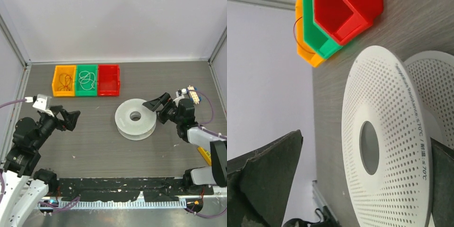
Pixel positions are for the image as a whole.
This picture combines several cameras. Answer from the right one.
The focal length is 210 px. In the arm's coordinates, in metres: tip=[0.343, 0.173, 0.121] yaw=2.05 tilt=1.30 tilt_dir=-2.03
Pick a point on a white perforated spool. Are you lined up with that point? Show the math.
White perforated spool: pixel (388, 109)
Spot straight below the gripper: (385, 135)
Gap right in the image: about 0.006 m
Gap up in the image: about 0.020 m
Image right, in the arm's axes = (cos(yaw), sin(yaw)) = (cos(2.05), sin(2.05)) = (-0.461, 0.887)
Image up, in the arm's axes = (-sin(yaw), cos(yaw)) = (-0.887, -0.461)
Move = gap right * image right + gap up * image up = 0.006 * (-0.461, 0.887) + 0.020 * (-0.887, -0.461) = (-0.021, -0.004) m
Target = tip + move = (0.343, 0.173) + (-0.021, -0.004) = (0.322, 0.169) m
Distance to move = sqrt((-0.021)^2 + (-0.004)^2) = 0.021 m
Lined up (within 0.02 m)? 0.021 >= 0.02, so no
